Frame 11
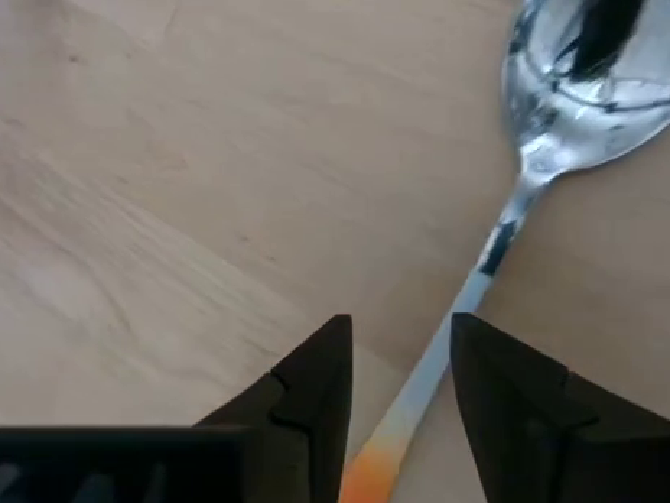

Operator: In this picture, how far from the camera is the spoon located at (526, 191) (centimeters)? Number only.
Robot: 11.0
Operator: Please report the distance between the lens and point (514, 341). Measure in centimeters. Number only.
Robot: 8.7
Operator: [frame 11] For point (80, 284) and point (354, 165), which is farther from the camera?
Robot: point (80, 284)
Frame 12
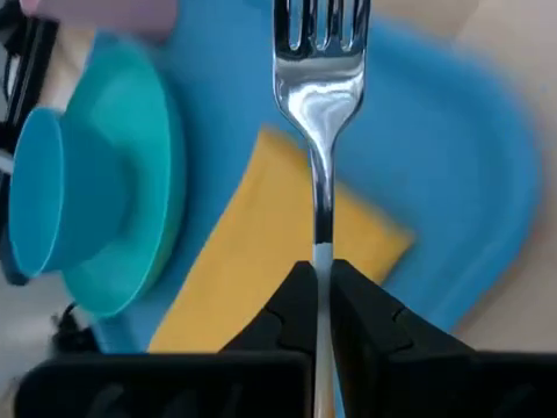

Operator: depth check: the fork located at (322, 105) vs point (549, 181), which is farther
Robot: point (549, 181)
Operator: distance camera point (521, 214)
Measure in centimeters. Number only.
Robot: 14.5
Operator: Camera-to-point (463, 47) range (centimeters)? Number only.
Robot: 18.2
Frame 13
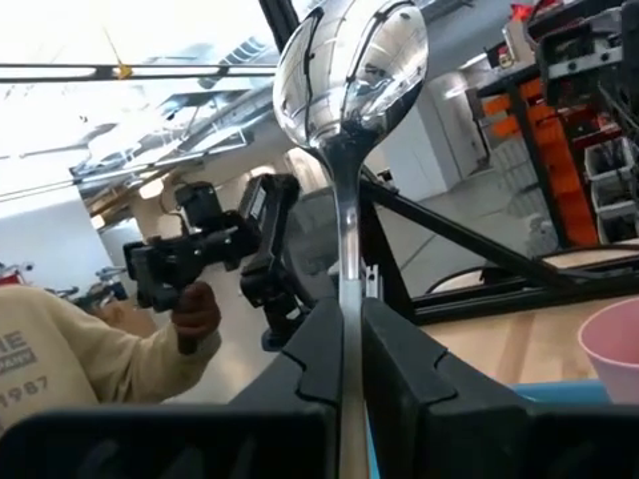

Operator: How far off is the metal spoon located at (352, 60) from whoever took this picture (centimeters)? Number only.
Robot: 11.3
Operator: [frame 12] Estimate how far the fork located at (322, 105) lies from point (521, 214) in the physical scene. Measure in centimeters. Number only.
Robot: 10.0
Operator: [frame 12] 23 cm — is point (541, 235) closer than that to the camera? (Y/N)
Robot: Y
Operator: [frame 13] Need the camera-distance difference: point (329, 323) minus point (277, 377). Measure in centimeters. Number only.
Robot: 2.2
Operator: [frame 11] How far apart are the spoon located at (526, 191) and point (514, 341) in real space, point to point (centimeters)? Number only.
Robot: 4.1
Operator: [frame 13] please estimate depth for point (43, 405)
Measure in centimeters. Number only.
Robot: 56.3
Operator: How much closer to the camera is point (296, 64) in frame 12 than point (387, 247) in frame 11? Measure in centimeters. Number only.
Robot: 2.6
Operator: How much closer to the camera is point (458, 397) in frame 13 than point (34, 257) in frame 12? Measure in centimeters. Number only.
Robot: 29.6
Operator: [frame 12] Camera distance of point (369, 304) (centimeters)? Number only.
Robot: 7.5
